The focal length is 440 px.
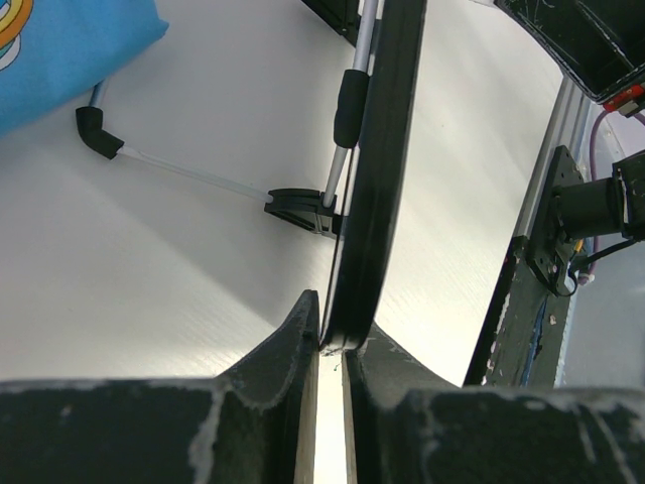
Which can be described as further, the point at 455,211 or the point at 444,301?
the point at 455,211

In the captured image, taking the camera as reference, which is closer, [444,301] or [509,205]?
[444,301]

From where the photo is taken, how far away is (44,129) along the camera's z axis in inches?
7.67

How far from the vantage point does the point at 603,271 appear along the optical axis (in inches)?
23.13

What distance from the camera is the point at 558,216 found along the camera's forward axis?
48.6cm

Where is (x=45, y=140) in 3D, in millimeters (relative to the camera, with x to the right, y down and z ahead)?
(-122, -45, 194)

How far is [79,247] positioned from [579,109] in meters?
0.66

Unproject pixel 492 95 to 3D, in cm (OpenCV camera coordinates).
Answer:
(18.3, -15.8, 46.2)

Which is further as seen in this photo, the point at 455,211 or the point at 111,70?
the point at 455,211

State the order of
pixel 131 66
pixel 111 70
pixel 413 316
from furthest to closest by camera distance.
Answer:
pixel 413 316 → pixel 131 66 → pixel 111 70

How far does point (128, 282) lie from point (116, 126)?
0.249 ft

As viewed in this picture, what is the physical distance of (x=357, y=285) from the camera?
0.232ft

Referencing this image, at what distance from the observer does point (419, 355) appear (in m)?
0.33

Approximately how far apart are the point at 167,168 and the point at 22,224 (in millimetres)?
70

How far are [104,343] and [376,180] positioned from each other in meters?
0.18

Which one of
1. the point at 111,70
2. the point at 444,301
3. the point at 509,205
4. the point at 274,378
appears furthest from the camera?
the point at 509,205

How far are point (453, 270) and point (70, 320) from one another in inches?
11.29

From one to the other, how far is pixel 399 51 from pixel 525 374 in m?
0.42

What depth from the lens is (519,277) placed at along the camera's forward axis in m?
0.43

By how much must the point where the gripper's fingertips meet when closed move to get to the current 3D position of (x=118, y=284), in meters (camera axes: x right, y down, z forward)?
(-0.097, 0.001, 0.055)

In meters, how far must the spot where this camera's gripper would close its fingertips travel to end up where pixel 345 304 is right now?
0.08

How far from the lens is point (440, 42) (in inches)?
16.21

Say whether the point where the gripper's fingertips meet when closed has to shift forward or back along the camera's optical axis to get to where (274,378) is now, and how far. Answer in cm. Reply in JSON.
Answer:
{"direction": "back", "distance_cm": 7.3}

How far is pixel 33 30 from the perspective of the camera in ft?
0.57

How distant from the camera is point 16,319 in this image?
178mm

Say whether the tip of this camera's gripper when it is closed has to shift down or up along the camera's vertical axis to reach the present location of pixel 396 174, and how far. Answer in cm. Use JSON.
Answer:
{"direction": "up", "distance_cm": 2.9}

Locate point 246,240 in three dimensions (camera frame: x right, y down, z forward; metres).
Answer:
(-0.043, -0.001, 0.250)
